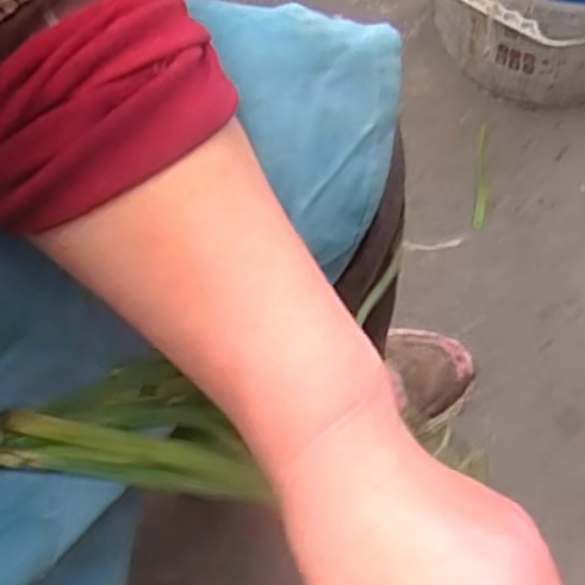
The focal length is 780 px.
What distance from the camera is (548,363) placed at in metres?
0.742

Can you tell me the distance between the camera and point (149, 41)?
266 millimetres

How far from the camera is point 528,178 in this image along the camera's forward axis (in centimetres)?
81.5

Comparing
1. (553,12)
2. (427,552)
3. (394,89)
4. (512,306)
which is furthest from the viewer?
(512,306)

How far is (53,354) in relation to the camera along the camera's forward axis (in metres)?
0.359

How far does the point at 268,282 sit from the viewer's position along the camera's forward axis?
0.878 feet

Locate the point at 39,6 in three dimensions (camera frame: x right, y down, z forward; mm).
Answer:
(-79, -92, 258)

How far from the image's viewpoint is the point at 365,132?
0.324 meters

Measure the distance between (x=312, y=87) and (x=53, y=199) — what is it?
112 mm

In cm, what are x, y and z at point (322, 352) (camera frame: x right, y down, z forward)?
(1.1, 2.0, 26.6)

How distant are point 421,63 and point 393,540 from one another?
76.3 cm

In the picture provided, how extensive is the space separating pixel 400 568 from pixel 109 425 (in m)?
0.174

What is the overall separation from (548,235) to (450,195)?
0.113m

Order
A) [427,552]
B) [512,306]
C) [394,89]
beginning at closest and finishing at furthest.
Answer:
[427,552]
[394,89]
[512,306]

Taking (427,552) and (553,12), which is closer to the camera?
(427,552)

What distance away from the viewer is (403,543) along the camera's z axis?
0.803 feet

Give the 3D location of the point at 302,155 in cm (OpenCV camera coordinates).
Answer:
(0.5, -5.6, 31.7)

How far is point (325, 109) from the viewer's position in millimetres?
321

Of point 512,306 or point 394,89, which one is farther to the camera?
point 512,306

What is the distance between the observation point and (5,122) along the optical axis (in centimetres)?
26.2

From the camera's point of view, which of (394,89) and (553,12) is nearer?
(394,89)

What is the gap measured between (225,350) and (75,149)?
0.264ft

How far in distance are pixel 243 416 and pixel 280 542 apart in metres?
0.451
